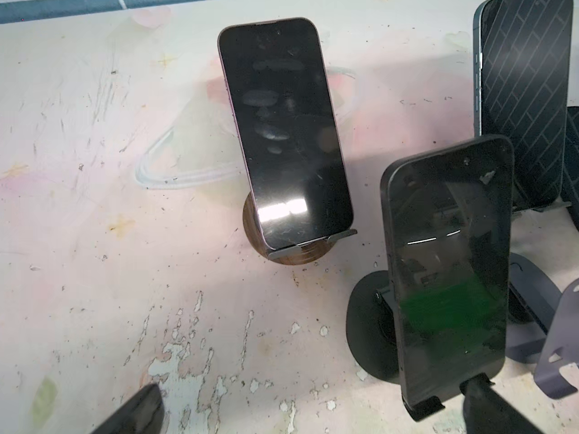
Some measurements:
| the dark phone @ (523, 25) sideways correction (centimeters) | 15 to the right |
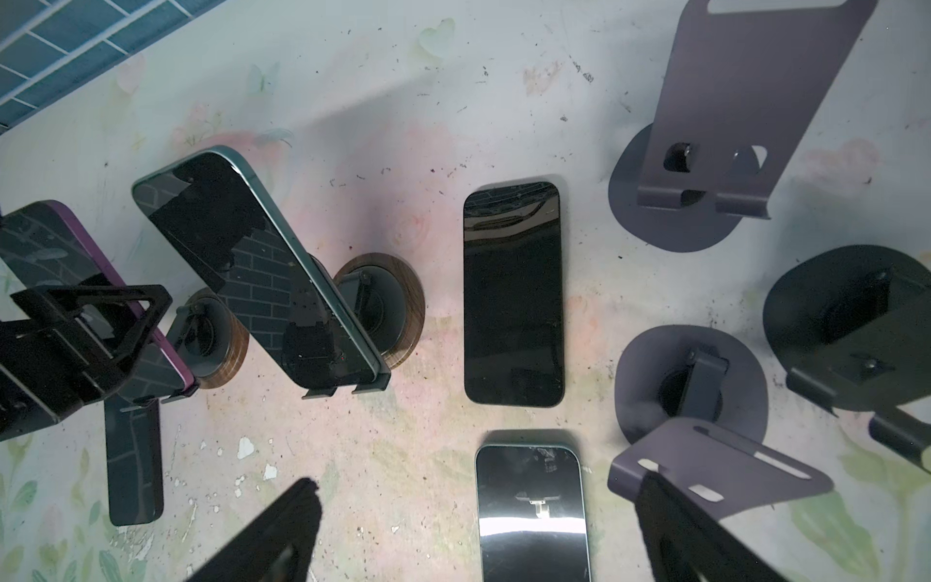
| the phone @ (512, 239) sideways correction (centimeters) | 3 to the right |
